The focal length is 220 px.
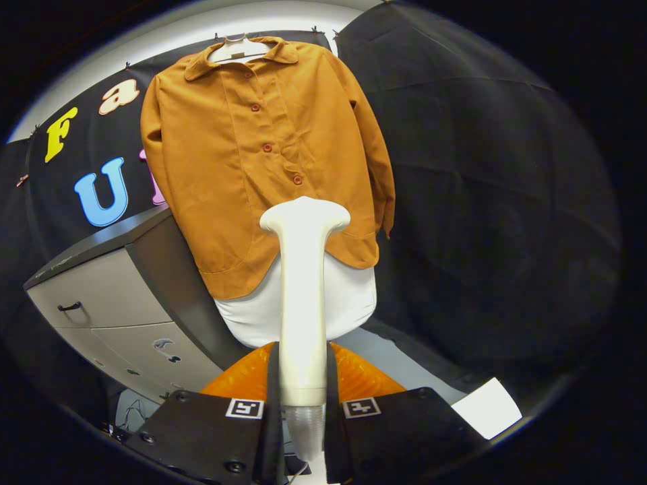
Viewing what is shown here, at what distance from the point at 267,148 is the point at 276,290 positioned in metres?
0.31

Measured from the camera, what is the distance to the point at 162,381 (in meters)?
0.35

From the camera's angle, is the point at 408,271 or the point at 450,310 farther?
the point at 408,271

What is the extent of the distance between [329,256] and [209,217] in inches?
9.44

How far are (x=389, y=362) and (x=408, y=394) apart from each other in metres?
1.28

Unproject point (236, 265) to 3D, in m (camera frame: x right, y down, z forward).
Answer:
(-0.159, 0.048, 0.379)

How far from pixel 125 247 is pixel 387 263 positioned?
100.3 cm

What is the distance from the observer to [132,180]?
2.098 ft

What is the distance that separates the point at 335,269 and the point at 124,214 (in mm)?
941

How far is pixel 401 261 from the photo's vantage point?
36.73 inches

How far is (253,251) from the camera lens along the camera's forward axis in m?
0.38

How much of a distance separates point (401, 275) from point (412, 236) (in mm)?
241

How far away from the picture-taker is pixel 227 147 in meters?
0.31

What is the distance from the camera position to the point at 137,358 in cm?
28.8

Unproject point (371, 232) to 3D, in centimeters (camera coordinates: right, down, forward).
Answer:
(10.3, -2.6, 46.5)

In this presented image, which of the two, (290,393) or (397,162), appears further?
(397,162)

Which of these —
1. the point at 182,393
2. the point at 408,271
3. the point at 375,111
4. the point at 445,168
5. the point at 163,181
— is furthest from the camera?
the point at 408,271

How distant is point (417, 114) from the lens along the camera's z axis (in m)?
0.57

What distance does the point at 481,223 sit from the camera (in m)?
0.54

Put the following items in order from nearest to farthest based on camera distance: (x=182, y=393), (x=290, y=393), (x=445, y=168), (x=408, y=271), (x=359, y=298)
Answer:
(x=182, y=393)
(x=290, y=393)
(x=359, y=298)
(x=445, y=168)
(x=408, y=271)

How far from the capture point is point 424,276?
0.83 m

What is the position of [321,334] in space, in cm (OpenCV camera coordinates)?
(0.0, 6.2, 12.1)
